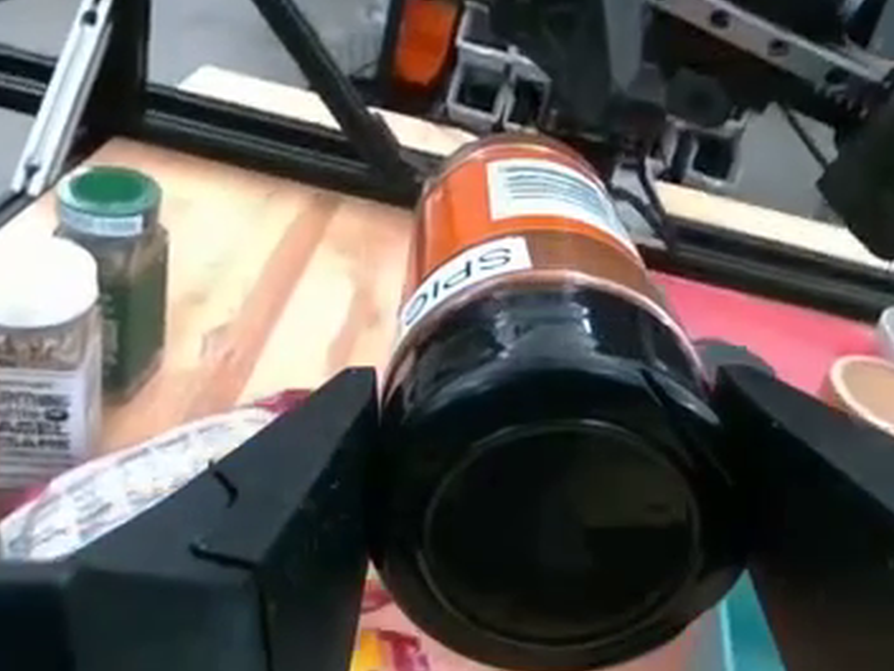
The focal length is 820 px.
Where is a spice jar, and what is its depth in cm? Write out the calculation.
Location: (524, 395)
Opposite edges: (382, 416), (709, 388)
Apparent size = sqrt((709 - 382)^2 + (416 - 388)^2) = 328 px
Physical size ≈ 3.6 cm
Depth = focal length * physical size / apparent size = 820 * 3.6 / 328 = 9.0 cm
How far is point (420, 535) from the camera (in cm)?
8.7
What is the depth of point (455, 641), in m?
0.093
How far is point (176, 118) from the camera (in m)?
0.661
